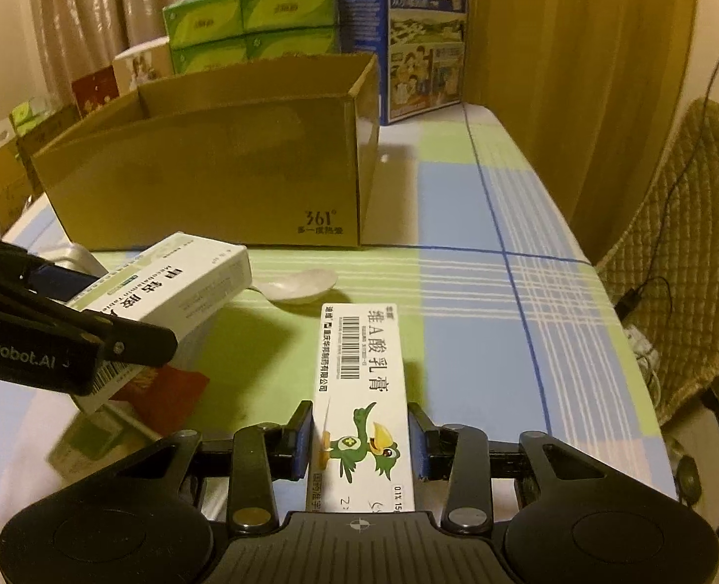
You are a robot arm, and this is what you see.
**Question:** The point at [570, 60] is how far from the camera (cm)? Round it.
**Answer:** around 52 centimeters

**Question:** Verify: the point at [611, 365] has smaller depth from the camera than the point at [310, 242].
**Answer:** yes

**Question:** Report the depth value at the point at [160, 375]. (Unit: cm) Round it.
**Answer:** around 20 centimeters

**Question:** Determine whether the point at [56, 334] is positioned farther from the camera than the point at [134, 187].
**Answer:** no

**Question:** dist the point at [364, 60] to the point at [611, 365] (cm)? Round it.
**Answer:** around 39 centimeters

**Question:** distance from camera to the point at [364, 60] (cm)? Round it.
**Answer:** around 36 centimeters

